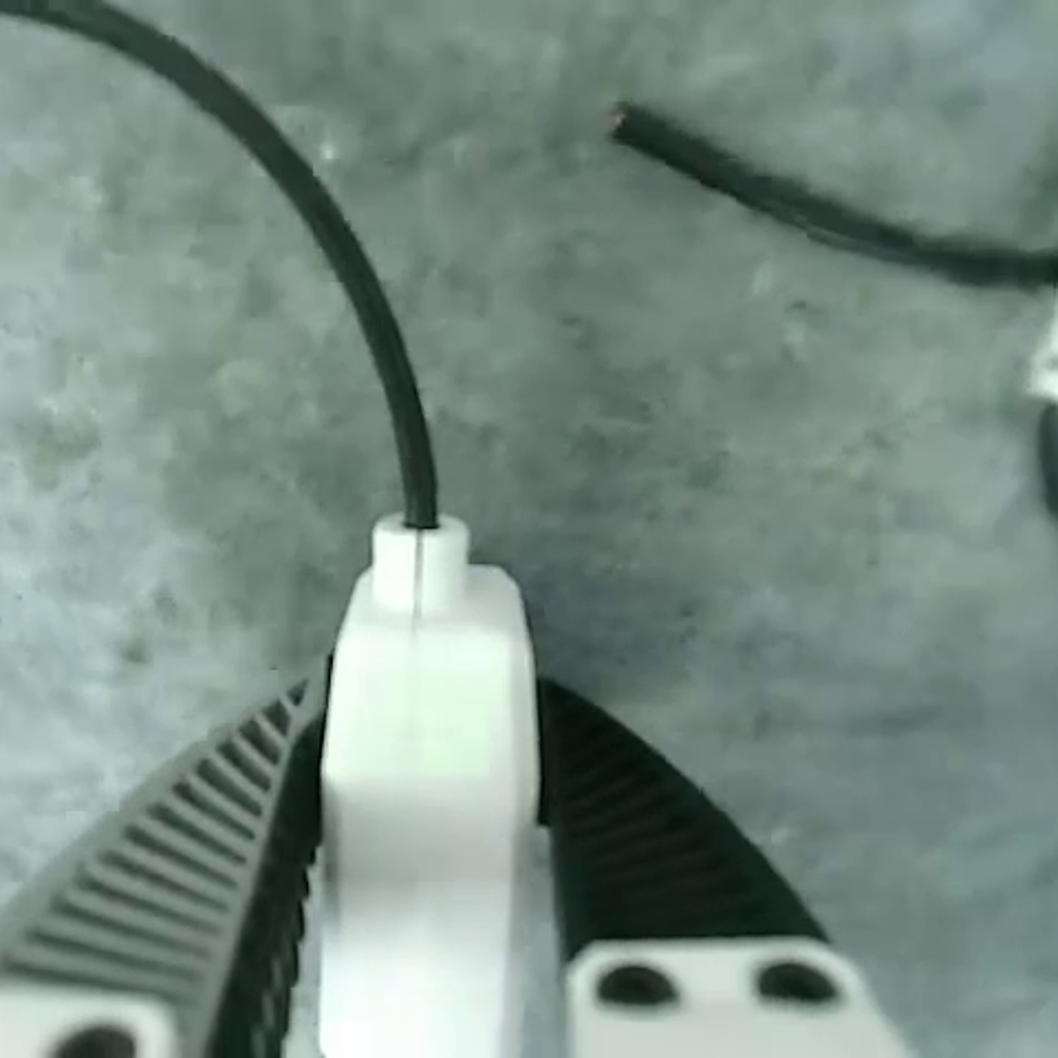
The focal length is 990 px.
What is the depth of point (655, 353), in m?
0.131
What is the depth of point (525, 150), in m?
0.124
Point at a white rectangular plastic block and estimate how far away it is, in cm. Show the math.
Position in the image: (433, 706)
Edge pixels: (324, 788), (536, 790)
Size in pixels = sqrt((536 - 324)**2 + (790 - 788)**2) = 212 px
Actual size ~ 2.3 cm
Distance from the camera = focal length * actual size / size in pixels = 990 * 2.3 / 212 = 10.7 cm
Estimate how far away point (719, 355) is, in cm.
13.0
